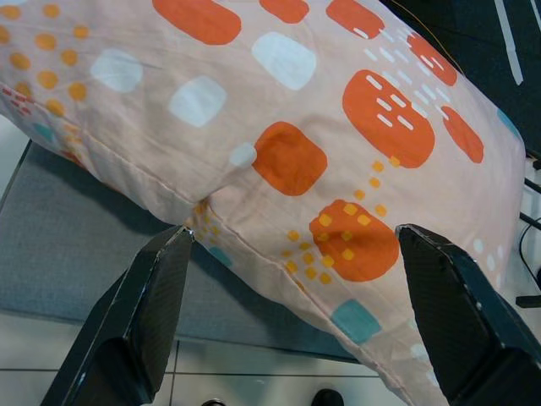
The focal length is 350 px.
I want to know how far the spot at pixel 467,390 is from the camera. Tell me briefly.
The range from the camera to the spot at pixel 467,390 is 7.3 centimeters.
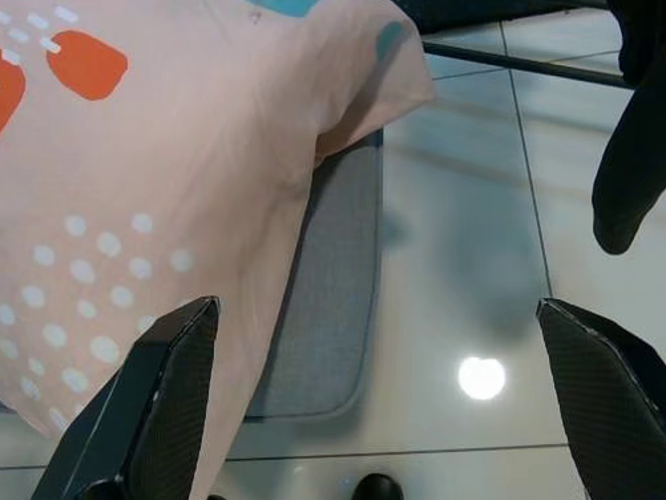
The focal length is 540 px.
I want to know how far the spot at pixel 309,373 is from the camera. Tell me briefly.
The range from the camera to the spot at pixel 309,373 is 44.7 centimeters.
